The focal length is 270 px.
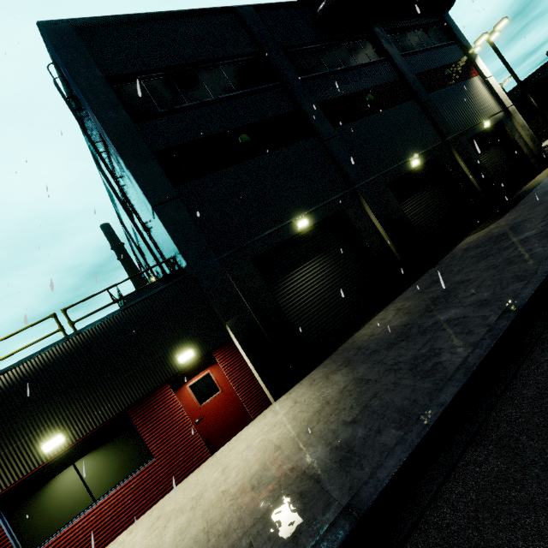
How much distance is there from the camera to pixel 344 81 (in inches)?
557

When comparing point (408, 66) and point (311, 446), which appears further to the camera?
point (408, 66)

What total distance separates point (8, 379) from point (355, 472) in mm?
8349

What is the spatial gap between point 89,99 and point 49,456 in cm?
1065

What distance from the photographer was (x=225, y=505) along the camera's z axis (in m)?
5.32

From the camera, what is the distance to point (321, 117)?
41.4ft

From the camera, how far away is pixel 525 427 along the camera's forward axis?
3604 mm

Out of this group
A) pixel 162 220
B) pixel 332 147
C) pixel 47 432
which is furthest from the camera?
pixel 332 147

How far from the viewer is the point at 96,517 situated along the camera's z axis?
674 centimetres

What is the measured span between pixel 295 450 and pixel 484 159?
66.8 ft

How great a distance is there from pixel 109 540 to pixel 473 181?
21208 mm

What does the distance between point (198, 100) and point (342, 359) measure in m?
11.2

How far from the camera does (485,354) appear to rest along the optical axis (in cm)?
492

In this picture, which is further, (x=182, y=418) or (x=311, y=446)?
(x=182, y=418)

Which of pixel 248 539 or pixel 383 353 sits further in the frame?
pixel 383 353

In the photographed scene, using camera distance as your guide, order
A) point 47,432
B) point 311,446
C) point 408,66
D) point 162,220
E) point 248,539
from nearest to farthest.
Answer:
1. point 248,539
2. point 311,446
3. point 47,432
4. point 162,220
5. point 408,66

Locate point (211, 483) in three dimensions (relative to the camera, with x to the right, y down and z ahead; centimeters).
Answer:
(-147, 489, 641)

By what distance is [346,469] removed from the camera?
436 centimetres

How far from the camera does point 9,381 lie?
686 cm

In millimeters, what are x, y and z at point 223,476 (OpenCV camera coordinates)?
(-1161, 4694, 6352)

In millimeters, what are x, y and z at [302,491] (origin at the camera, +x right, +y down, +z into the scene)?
(468, 3557, 4473)

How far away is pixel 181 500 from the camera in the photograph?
6488 millimetres

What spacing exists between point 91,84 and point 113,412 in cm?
1056
